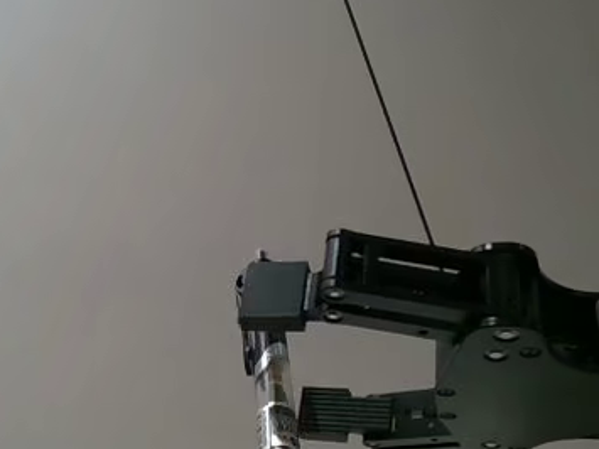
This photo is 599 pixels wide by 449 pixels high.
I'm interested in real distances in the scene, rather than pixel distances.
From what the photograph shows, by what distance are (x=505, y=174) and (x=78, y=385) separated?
0.401 metres

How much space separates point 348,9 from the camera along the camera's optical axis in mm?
541

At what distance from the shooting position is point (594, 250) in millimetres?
633

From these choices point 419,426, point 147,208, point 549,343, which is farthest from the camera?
point 147,208

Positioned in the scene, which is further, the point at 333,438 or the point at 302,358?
the point at 302,358

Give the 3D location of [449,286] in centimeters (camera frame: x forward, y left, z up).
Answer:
(16.6, -3.7, -1.5)

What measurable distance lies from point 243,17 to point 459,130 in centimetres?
20.9

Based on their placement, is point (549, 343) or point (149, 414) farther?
point (149, 414)

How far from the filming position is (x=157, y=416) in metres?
0.384

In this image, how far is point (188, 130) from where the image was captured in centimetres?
44.0

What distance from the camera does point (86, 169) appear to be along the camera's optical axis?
0.397 m

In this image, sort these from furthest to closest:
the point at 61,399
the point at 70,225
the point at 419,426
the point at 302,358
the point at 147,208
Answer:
1. the point at 302,358
2. the point at 147,208
3. the point at 70,225
4. the point at 61,399
5. the point at 419,426

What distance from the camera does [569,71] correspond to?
0.673m

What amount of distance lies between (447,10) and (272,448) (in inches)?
20.14

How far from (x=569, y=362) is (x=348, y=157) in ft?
1.151

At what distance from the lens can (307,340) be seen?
0.450m

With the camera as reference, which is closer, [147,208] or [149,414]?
[149,414]

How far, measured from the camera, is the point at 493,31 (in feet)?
2.056

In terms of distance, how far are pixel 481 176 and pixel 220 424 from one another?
0.312 meters

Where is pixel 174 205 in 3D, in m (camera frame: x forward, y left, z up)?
(0.422, 0.080, 0.012)

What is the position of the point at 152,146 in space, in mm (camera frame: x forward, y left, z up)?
(424, 94, 50)

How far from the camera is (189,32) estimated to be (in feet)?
1.505

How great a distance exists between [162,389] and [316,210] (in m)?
0.169
